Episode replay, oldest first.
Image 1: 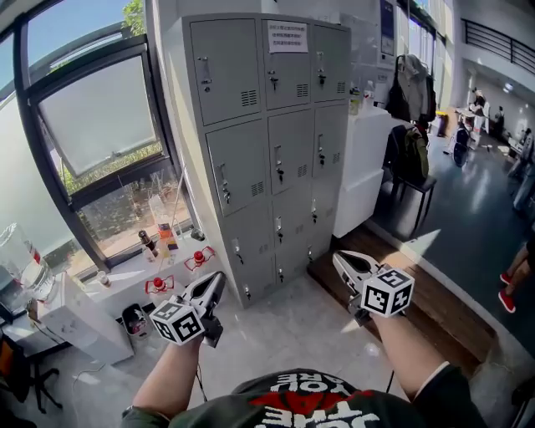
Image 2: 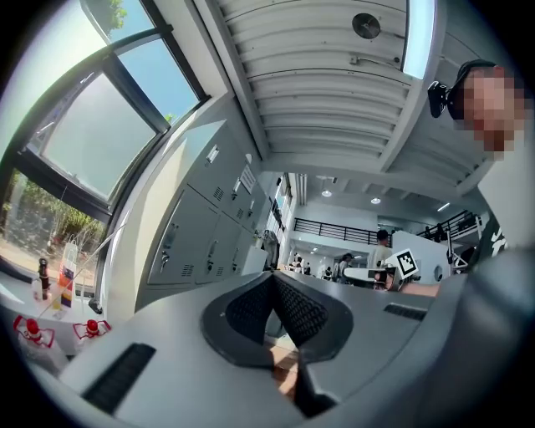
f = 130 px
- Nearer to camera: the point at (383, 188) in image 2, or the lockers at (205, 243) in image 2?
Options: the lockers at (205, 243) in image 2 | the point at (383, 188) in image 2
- the lockers at (205, 243) in image 2
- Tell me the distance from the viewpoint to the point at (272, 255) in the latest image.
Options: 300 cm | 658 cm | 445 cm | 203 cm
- 300 cm
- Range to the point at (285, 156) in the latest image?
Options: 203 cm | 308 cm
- 203 cm
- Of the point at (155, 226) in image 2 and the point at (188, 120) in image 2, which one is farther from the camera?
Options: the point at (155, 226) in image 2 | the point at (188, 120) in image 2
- the point at (188, 120) in image 2
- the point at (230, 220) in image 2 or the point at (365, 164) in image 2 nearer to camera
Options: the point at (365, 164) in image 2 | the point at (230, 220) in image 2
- the point at (230, 220) in image 2
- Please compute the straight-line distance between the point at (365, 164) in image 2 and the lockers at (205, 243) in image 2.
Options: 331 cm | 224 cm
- 224 cm
